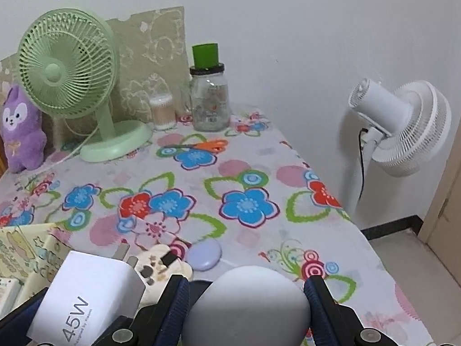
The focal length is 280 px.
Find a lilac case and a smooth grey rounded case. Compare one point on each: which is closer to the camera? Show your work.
Lilac case: pixel (205, 257), depth: about 30.5 cm
Smooth grey rounded case: pixel (246, 327), depth: about 9.9 cm
Comparison: 9.9 < 30.5
Closer: smooth grey rounded case
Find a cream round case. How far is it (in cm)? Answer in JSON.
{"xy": [156, 265], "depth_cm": 29.6}
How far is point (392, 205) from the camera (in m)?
1.164
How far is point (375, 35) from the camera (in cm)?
63.5
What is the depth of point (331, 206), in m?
0.378
